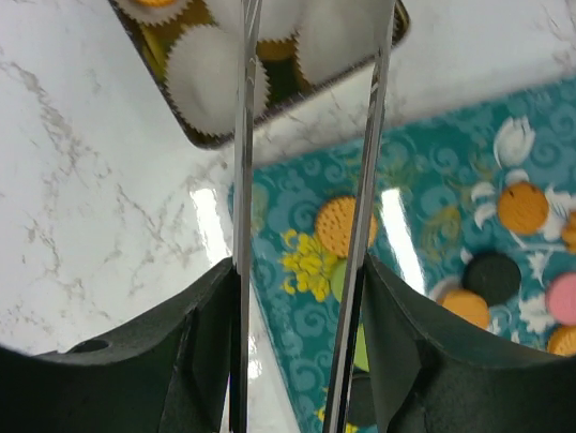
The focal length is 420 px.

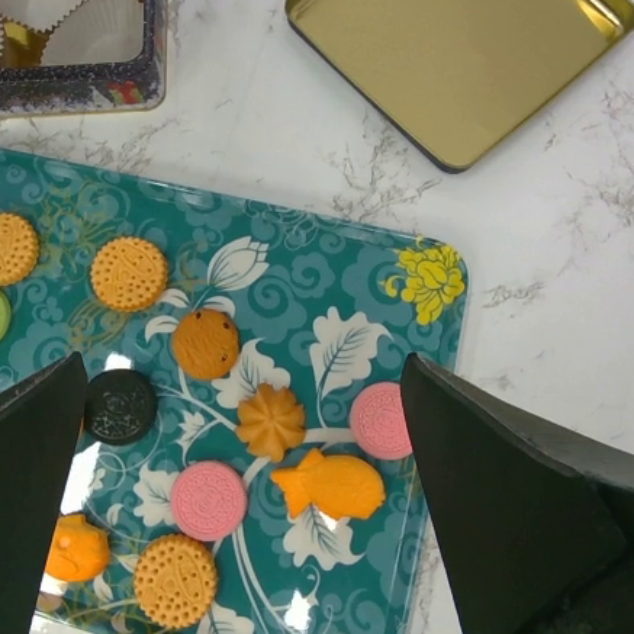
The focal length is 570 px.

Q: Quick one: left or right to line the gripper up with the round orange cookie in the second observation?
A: left
